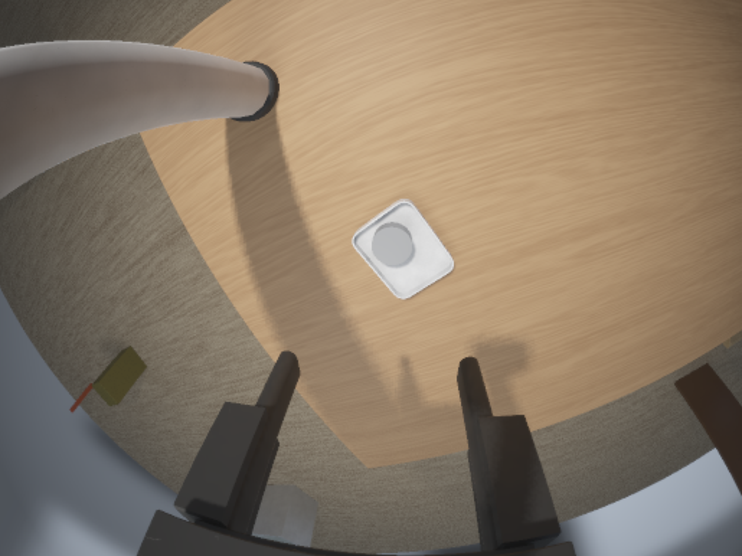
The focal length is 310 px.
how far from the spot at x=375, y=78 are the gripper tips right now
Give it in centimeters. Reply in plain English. Distance from the fingertips to the spot at x=375, y=78: 36.9 centimetres.
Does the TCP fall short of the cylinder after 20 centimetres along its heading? Yes.
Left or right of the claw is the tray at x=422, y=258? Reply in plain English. Relative to my fingers, the tray is on my right.
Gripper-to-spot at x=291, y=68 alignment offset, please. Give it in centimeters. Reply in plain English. The horizontal and vertical correction to target the spot at x=291, y=68 is 13.9 centimetres left and 22.9 centimetres up.
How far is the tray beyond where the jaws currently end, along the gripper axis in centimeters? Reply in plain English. Counting only the direction the gripper points, the tray is ahead of the jaw tips by 31.4 centimetres.
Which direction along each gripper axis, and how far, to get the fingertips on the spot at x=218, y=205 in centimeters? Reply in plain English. The arm brings its fingertips to the spot at x=218, y=205 by translating the gripper 28.2 centimetres left, 3.7 centimetres up and 31.7 centimetres forward.
